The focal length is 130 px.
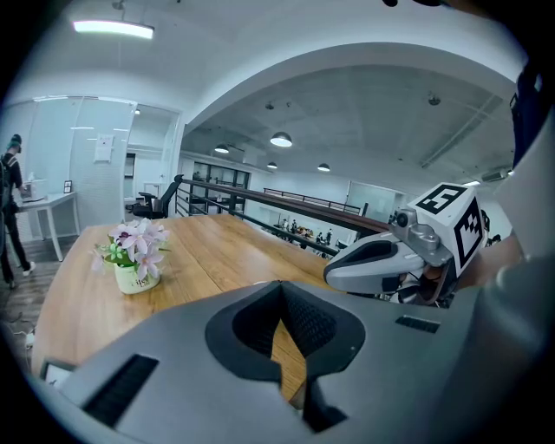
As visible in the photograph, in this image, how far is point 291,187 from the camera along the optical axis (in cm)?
649.5

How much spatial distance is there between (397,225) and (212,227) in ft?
2.664

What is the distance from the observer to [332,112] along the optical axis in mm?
2762

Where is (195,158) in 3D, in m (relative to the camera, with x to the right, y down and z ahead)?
(-3.451, -2.611, 4.688)

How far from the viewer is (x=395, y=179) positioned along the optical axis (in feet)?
12.630

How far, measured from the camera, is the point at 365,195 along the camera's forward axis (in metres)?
5.043

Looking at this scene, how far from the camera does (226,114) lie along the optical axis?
10.986 feet

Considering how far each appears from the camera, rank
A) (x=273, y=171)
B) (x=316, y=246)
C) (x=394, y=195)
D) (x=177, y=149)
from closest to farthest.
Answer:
(x=316, y=246) → (x=177, y=149) → (x=394, y=195) → (x=273, y=171)

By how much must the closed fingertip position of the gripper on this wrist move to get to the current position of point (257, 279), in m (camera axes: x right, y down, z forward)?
(-0.072, 0.142, 0.294)

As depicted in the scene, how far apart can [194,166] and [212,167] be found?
0.854m

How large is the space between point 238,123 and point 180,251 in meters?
5.080

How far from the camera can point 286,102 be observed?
2.700m

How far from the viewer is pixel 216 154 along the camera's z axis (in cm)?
499.8

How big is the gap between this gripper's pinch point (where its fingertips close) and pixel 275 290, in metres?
0.018

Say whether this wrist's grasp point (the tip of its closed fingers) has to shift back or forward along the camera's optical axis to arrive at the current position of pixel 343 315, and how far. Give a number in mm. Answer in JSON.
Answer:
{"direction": "back", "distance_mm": 58}

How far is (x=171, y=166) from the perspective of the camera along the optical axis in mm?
2139

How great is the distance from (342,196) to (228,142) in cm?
555.3

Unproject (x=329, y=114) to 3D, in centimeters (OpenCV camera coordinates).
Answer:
(142.9, -290.6, 285.8)

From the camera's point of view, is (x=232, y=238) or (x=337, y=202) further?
(x=337, y=202)

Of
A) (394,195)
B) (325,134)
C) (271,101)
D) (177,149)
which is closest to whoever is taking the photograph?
(177,149)

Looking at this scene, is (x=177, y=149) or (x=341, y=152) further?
(x=341, y=152)

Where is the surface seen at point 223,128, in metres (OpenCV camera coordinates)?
(-2.136, -3.607, 4.328)

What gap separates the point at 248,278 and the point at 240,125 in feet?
17.455

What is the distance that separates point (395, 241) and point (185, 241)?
69.3 cm

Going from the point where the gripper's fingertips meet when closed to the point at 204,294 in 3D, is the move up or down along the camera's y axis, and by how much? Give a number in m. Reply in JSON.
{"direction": "down", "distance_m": 0.146}

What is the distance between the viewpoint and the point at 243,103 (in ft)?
9.344
